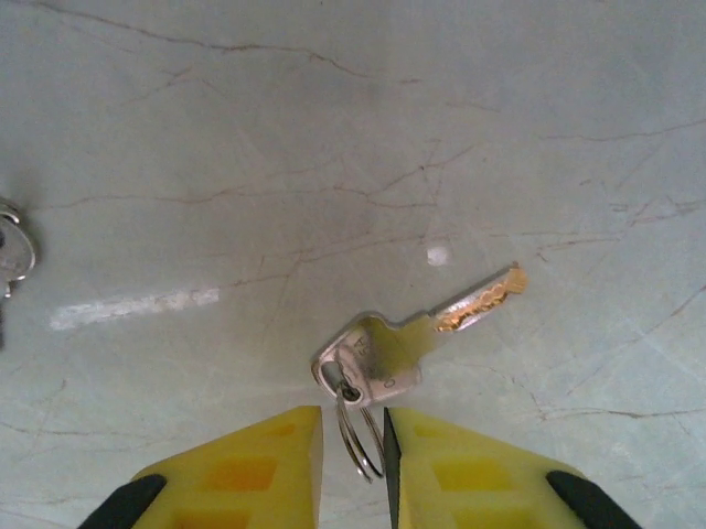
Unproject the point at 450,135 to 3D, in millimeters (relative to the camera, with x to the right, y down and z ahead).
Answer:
(19, -25, 81)

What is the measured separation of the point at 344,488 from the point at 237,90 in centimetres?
10.7

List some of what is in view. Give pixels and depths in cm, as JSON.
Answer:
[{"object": "key", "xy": [414, 344], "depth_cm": 10.2}, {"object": "worktop", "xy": [221, 132], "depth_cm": 7.7}]

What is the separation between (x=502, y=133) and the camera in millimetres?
82

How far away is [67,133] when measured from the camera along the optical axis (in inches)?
2.92

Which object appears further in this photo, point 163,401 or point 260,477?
point 163,401

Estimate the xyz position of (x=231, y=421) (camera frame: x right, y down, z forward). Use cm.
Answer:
(-2.9, 3.9, 10.7)

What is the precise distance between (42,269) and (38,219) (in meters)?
0.011

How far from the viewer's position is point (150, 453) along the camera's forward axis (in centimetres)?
11.0

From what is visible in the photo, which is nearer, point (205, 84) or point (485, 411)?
point (205, 84)

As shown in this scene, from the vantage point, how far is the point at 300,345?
0.099 metres

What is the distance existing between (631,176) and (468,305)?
1.68 inches

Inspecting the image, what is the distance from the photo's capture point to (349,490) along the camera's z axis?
0.124m

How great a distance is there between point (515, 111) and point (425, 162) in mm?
19

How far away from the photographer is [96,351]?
94 millimetres

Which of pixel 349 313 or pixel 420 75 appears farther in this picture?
pixel 349 313

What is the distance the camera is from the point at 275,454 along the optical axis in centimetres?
7.0

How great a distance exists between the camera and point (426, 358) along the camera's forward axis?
10.5cm
